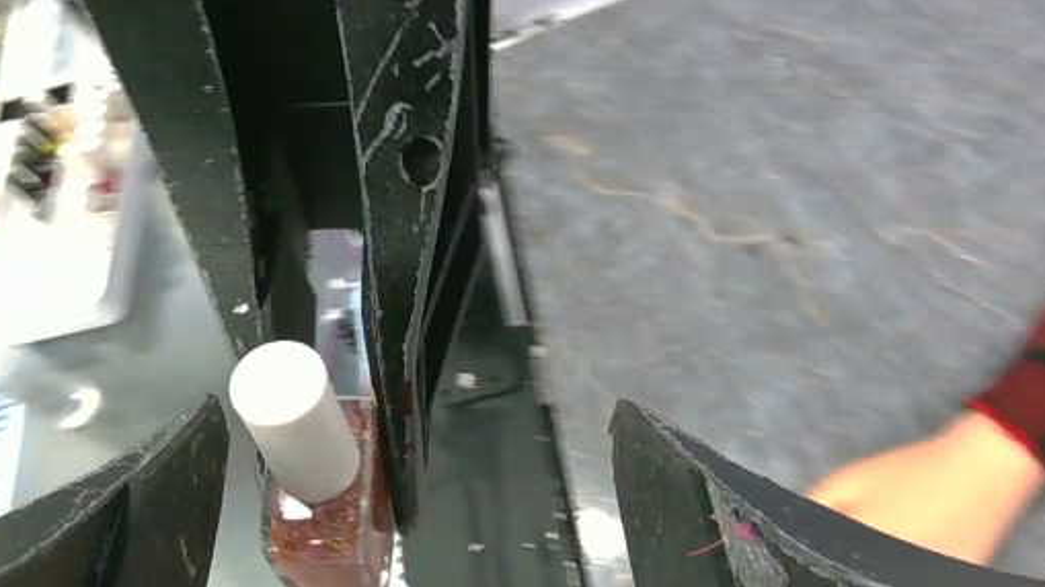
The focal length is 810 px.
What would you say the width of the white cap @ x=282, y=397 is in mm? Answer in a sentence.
The physical width of the white cap @ x=282, y=397 comes out to 15 mm.
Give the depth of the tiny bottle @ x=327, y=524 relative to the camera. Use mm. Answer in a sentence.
The tiny bottle @ x=327, y=524 has a depth from the camera of 149 mm.
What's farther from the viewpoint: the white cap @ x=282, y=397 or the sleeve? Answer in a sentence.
Seen from the camera, of the white cap @ x=282, y=397 and the sleeve the further one is the sleeve.
